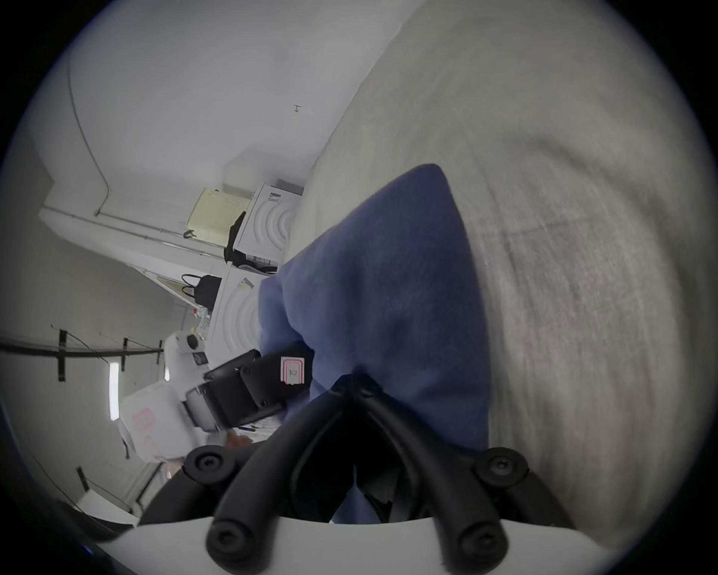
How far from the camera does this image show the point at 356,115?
375mm

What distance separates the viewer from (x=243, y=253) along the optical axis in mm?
1180

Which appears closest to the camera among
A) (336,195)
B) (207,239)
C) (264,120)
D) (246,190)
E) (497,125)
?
(497,125)

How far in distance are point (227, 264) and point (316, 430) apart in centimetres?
129.5

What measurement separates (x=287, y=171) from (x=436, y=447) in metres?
1.69

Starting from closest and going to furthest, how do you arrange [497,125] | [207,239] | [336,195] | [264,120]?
1. [497,125]
2. [336,195]
3. [264,120]
4. [207,239]

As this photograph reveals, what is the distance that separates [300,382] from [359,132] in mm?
358

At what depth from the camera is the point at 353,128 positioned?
35.9 cm

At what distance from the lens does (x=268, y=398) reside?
13.4cm

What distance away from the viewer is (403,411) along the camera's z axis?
0.07 metres

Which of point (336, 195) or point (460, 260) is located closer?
point (460, 260)

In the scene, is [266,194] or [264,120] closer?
[264,120]

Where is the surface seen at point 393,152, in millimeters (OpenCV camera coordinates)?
(30, -116, 158)

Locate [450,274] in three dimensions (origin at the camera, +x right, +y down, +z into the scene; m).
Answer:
(0.036, -0.005, 0.080)

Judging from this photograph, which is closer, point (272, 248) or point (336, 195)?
point (336, 195)

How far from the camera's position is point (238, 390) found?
12.9 cm

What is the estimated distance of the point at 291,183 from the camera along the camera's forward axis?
58.53 inches

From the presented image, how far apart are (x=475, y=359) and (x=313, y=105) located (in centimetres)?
131.9

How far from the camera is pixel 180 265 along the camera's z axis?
5.394 ft

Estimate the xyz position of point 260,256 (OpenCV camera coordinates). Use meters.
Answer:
(-0.597, -0.189, 1.189)

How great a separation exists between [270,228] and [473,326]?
4.587ft

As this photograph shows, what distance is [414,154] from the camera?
12.9cm

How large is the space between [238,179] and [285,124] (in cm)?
73.1
